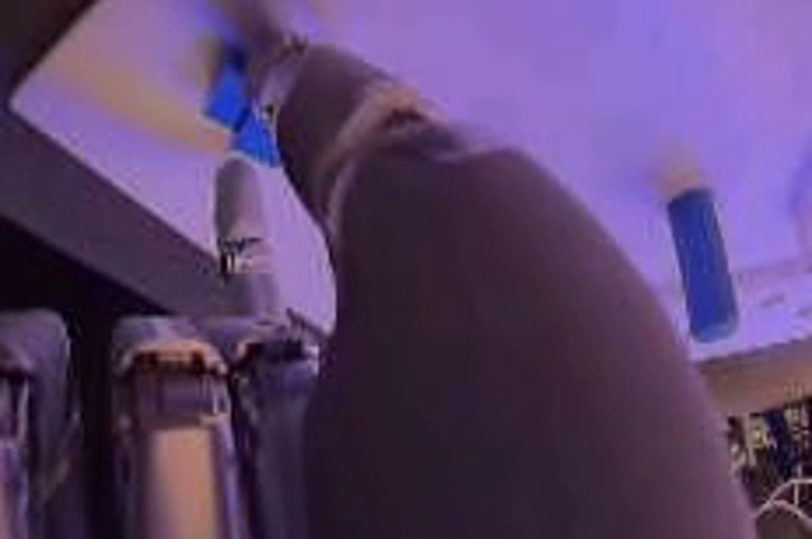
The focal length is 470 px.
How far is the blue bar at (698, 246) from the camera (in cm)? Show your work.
Actual size: about 3.8 cm
Endpoints: (687, 190), (717, 338)
Apparent size = sqrt((717 - 687)^2 + (338 - 190)^2) = 151 px
Distance from the camera = focal length * actual size / apparent size = 470 * 3.8 / 151 = 11.8 cm
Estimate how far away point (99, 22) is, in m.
0.104
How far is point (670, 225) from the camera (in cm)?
14.6
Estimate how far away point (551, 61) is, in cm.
9.4
